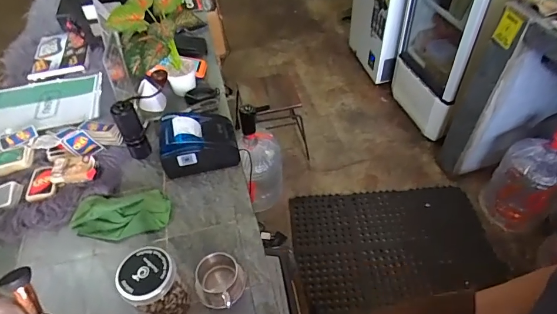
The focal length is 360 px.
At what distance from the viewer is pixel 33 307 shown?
1.683 feet

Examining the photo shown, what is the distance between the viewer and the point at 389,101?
8.794 ft

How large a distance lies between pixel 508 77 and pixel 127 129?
158.1 cm

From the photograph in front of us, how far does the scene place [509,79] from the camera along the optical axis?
1.61 m

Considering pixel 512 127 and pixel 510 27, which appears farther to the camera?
pixel 512 127

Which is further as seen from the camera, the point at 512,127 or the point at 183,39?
the point at 512,127

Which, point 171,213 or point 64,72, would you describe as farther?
point 64,72

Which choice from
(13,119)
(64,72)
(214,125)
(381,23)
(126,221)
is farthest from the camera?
(381,23)

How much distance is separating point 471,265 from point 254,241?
1.51 metres

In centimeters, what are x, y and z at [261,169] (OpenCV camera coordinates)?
(-7.9, 5.7, 170.0)

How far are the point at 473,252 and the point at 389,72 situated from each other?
1.49 m

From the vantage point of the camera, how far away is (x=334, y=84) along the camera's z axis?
2858 millimetres

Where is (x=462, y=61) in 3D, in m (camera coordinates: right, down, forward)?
(0.976, -0.506, 1.914)

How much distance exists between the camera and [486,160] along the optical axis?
7.054ft

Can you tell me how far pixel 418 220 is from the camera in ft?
6.37

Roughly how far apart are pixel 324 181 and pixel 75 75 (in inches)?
55.89

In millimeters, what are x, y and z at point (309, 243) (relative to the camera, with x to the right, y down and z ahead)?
(156, 438, 1827)

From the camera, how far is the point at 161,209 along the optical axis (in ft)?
2.60

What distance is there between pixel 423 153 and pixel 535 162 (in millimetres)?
685

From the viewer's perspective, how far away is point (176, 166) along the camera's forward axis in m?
0.84

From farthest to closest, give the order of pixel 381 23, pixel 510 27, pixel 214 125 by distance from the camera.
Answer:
1. pixel 381 23
2. pixel 510 27
3. pixel 214 125

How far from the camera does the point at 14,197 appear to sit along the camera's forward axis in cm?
82.5

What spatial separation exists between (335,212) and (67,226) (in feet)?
4.65
